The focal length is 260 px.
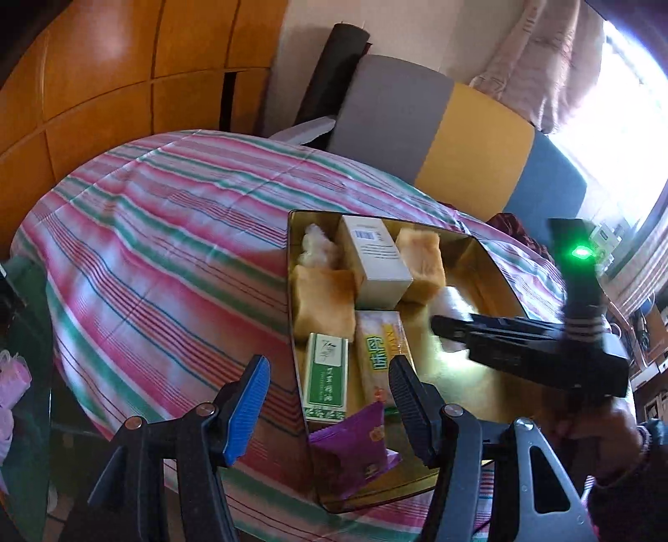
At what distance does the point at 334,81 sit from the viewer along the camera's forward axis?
2.619ft

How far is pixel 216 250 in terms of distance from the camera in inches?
10.93

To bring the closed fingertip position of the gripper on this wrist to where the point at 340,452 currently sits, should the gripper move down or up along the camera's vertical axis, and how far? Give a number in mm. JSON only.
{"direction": "down", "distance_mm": 68}

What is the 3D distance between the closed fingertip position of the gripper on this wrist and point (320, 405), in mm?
54

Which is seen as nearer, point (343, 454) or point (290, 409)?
point (343, 454)

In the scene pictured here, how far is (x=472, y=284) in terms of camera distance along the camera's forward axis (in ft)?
1.103

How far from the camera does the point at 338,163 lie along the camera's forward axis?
0.474 metres

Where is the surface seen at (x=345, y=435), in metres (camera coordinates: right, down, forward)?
(0.011, 0.094, 0.147)

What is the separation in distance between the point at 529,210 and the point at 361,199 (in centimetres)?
87.1

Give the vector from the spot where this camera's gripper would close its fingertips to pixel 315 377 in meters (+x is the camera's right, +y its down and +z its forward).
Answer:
(-0.009, 0.027, 0.045)

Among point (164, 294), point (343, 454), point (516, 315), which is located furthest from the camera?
point (516, 315)

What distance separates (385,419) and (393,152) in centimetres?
95.1

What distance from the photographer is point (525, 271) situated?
0.421 m

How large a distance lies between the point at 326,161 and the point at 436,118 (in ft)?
2.032

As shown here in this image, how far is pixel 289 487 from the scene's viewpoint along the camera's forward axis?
0.146 meters

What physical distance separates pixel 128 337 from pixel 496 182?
1136 millimetres

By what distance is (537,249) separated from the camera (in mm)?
596

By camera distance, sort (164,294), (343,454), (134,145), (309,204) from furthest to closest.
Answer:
(134,145) > (309,204) > (164,294) > (343,454)

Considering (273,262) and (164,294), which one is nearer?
(164,294)

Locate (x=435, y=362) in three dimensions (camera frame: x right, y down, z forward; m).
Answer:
(0.111, 0.075, 0.242)

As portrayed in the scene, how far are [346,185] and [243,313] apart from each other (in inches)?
12.51

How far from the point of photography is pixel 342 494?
0.137 m

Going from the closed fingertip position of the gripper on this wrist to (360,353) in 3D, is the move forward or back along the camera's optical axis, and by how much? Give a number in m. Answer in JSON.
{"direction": "forward", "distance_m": 0.081}

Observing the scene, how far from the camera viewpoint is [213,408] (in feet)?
0.239

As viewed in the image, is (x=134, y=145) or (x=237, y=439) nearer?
(x=237, y=439)

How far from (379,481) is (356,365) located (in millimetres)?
103

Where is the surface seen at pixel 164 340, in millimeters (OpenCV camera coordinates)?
(-146, 45, 193)
